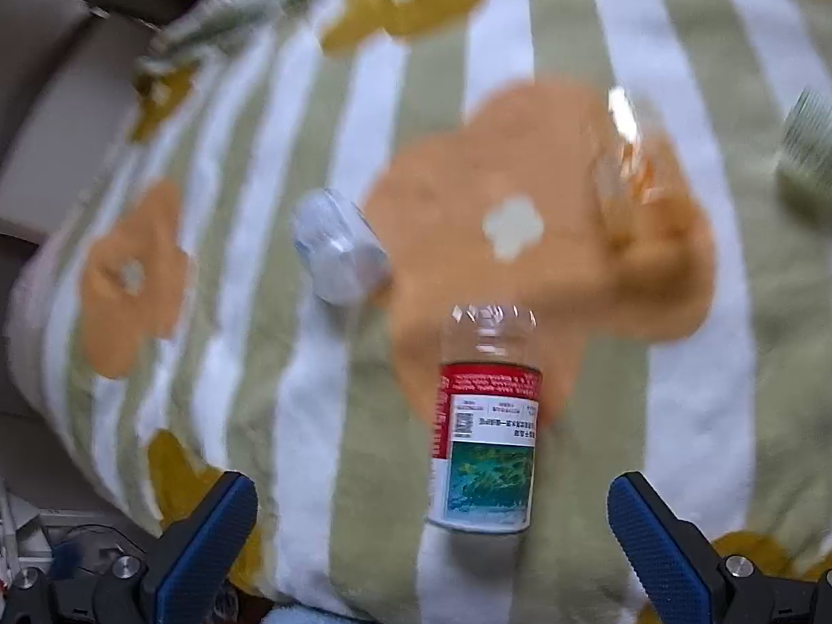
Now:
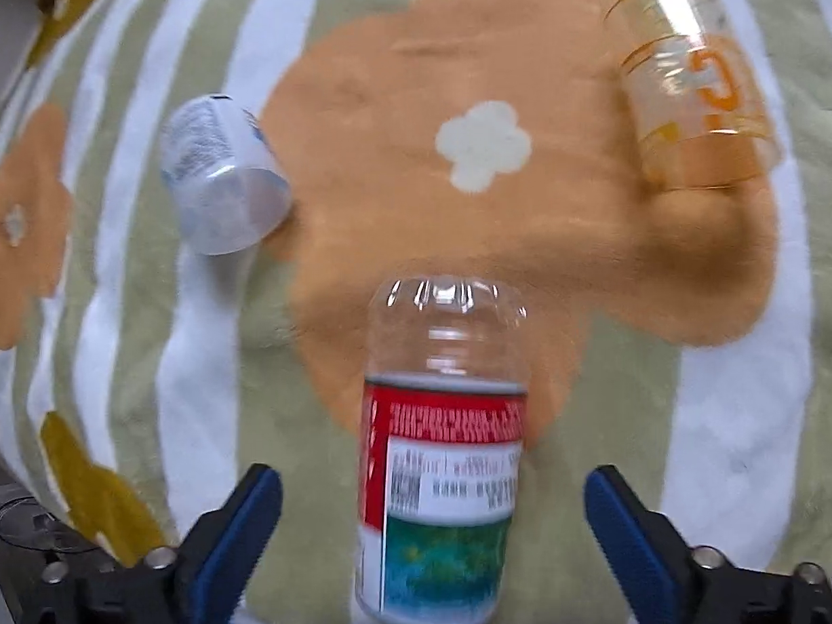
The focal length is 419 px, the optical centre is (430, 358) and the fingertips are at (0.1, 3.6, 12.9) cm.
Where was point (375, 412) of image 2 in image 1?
[446, 382]
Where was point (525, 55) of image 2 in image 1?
[538, 159]
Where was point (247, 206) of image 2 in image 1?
[354, 271]
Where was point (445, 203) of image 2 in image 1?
[489, 267]
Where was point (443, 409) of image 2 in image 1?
[486, 375]
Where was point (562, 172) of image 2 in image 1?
[563, 240]
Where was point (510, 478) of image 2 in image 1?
[530, 423]
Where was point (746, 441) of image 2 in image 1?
[706, 407]
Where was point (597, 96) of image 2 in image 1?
[584, 184]
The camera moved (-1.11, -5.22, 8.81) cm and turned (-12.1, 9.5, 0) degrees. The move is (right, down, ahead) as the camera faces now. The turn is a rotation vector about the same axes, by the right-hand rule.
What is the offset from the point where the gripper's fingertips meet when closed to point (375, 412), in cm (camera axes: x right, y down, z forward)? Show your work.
Same point in image 1: (446, 382)
Lens distortion: small
Without the rotation = (446, 382) rotated by (12.1, -9.5, 0) degrees = (376, 293)
Parallax in y = 293 - 412 = -119 px
Pixels from centre = 293 - 358 = -65 px
Depth = (focal length * move down - pixels from centre * move ahead) / parallax = (419 * (-5.22) - (-65) * 8.81) / (-119) = (-2187.18 - (-572.65)) / (-119) = -1614.53 / (-119) = 13.6 cm
Right of the camera = (x - centre x) * depth / focal length = (375 - 430) * 13.6 / 419 = -1.8 cm
Down from the camera = (y - centre y) * depth / focal length = (412 - 358) * 13.6 / 419 = 1.8 cm
From the fingertips = (right, down, depth) - fingertips = (-1.8, 1.8, 13.6) - (0.1, 3.6, 12.9) = (-1.9, -1.8, 0.7) cm
If I closed now, would that point be between the fingertips? maybe
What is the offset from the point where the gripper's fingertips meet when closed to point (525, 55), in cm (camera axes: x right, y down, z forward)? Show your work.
Same point in image 1: (538, 159)
Lens distortion: too large to triangulate
Depth ~ 16.5 cm
Right of the camera ~ 4.8 cm
Down from the camera ~ -15.2 cm
From the fingertips = (right, down, depth) - fingertips = (4.8, -15.2, 16.5) - (0.1, 3.6, 12.9) = (4.7, -18.8, 3.6) cm
If I closed now, would that point be between the fingertips? no
